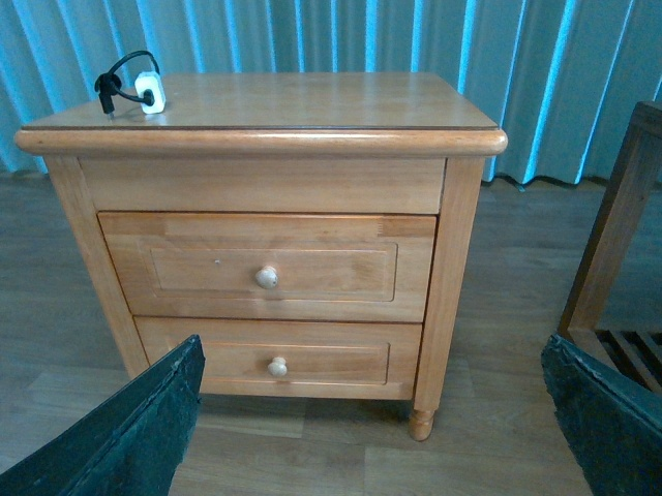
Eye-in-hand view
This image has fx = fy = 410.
Tell me the distance from the camera to the surface at [26, 408].
A: 1.07 m
B: 0.71 m
B
At what distance from the camera does the surface at [473, 439] appear?
A: 0.22 m
B: 0.32 m
C: 0.64 m
D: 0.45 m
C
Tell me the distance from the camera to the surface at [266, 233].
A: 0.30 m
B: 0.68 m
C: 0.45 m
C
Determine whether the surface at [242, 27] or the surface at [592, 430] is closer to the camera.
A: the surface at [242, 27]
B: the surface at [592, 430]
B
Tell me how far into the scene the surface at [84, 252] sits, measured from the camera.
A: 0.71 m
B: 0.48 m
C: 1.07 m
D: 0.32 m
B
